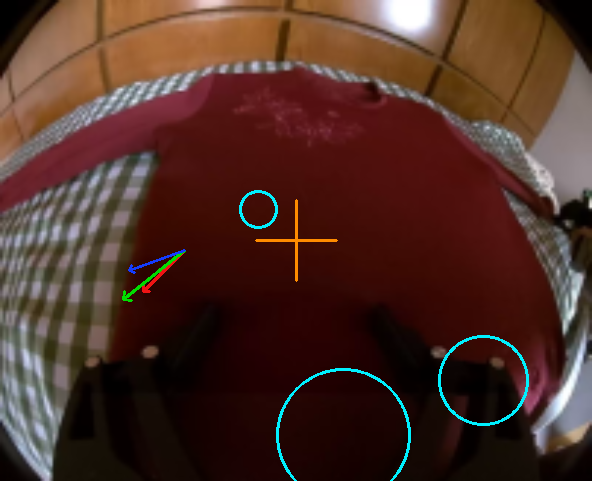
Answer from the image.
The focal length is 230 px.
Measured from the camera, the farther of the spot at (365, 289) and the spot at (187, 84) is the spot at (187, 84).
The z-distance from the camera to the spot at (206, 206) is 5.0in.
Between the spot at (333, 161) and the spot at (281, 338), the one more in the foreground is the spot at (281, 338).
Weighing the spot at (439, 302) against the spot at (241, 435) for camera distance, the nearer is the spot at (241, 435).
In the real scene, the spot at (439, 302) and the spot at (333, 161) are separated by 4.9in, point to point.
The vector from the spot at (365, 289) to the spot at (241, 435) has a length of 3.6in.
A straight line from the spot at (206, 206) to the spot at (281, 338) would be 3.3in long.
